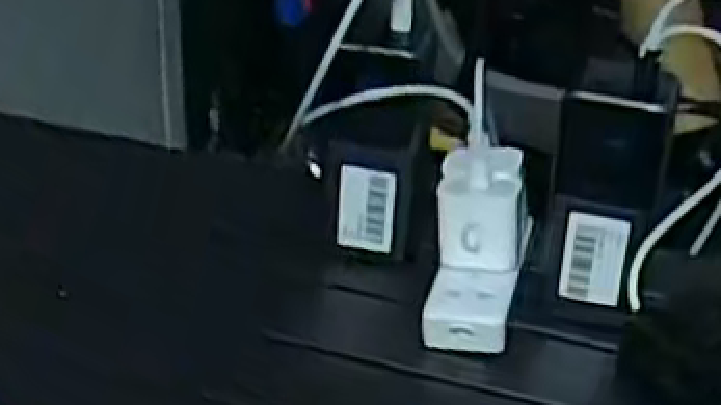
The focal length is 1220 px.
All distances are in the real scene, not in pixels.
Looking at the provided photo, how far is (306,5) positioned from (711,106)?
416mm

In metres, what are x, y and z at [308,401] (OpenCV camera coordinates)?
(-0.029, 0.110, 0.669)

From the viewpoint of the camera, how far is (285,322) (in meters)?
0.65

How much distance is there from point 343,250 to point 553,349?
0.13 m

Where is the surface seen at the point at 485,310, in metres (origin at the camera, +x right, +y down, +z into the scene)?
(0.063, 0.055, 0.614)

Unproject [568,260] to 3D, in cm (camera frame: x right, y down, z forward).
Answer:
(10.7, 3.0, 62.7)

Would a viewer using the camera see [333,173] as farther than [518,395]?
Yes

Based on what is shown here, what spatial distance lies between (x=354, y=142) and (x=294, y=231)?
64 mm

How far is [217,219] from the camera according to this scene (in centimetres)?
67.3

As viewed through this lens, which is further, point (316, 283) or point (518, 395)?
point (316, 283)

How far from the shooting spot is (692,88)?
1.12 m

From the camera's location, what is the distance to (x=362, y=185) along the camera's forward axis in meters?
0.67

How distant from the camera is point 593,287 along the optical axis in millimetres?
626

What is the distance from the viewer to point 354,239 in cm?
68.8

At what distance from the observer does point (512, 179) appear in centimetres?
63.1

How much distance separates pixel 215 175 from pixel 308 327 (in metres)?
0.10

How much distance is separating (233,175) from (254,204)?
0.02 meters

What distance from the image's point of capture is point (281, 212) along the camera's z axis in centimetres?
67.5

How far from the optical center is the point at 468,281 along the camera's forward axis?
0.63m

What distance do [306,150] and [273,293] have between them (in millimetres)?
79
